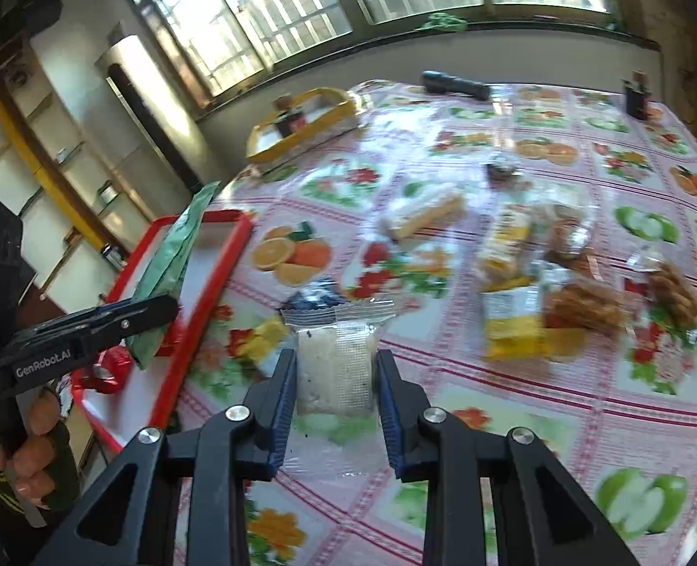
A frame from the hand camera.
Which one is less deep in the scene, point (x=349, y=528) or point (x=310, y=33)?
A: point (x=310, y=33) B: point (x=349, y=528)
B
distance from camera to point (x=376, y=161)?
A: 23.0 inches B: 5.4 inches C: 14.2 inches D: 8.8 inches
C
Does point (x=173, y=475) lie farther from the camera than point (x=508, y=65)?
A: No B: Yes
A
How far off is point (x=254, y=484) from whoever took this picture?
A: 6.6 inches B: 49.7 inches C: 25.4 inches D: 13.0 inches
A
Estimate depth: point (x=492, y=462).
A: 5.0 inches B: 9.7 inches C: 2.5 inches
C
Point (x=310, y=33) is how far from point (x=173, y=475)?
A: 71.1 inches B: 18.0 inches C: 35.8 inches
A
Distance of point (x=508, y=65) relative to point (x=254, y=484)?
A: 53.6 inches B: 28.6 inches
A
